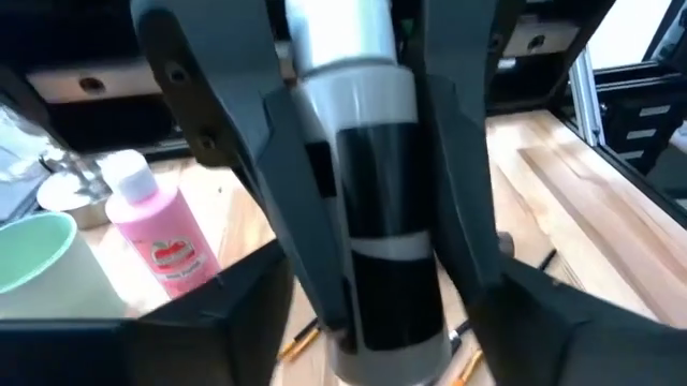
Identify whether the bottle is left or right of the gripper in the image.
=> Left
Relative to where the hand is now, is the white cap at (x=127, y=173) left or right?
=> Left
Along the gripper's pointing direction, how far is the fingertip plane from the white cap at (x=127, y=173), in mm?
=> 122 millimetres
